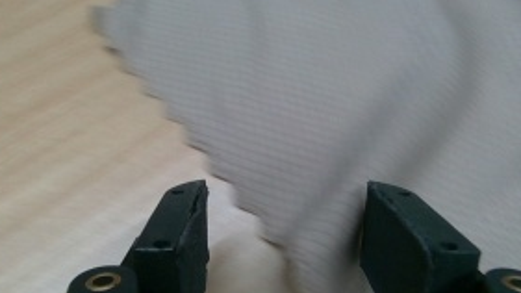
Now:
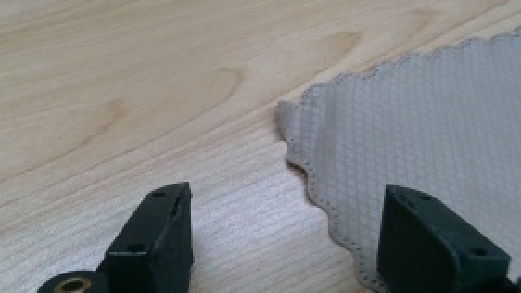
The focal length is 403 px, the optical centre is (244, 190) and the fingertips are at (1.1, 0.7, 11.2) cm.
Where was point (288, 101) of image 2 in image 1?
[104, 7]
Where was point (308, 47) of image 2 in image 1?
out of view
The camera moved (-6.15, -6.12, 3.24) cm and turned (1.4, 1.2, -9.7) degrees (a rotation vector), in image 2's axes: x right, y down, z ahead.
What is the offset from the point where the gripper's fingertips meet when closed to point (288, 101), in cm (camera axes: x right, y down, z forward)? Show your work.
Same point in image 1: (104, 7)
Lens distortion: small
Corrected for the turn = (104, 7) rotated by (-1.4, -1.2, 9.7) degrees = (128, -4)
Disparity in x = 128 − 288 = -160 px
Pixels from centre = 128 − 244 = -116 px
Depth = (focal length × move right − pixels from centre × move ahead) ÷ disparity = (403 × (-6.15) − (-116) × 3.24) ÷ (-160) = (-2478.45 − (-375.84)) ÷ (-160) = -2102.61 ÷ (-160) = 13.1 cm
Right of the camera = (x − centre x) × depth ÷ focal length = (288 − 244) × 13.1 ÷ 403 = 1.4 cm
Down from the camera = (y − centre y) × depth ÷ focal length = (101 − 190) × 13.1 ÷ 403 = -2.9 cm
Offset = (right, down, depth) − fingertips = (1.4, -2.9, 13.1) − (1.1, 0.7, 11.2) = (0.3, -3.6, 1.9) cm
Between the fingers? no
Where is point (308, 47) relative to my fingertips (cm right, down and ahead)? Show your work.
Same point in image 1: out of view, so can't triangulate
Depth by eye ≈ 14.9 cm
Right of the camera = (x − centre x) × depth ÷ focal length = (308 − 244) × 14.9 ÷ 403 = 2.4 cm
Down from the camera = (y − centre y) × depth ÷ focal length = (47 − 190) × 14.9 ÷ 403 = -5.3 cm
Offset = (right, down, depth) − fingertips = (2.4, -5.3, 14.9) − (1.1, 0.7, 11.2) = (1.3, -6.0, 3.7) cm
Between the fingers? no
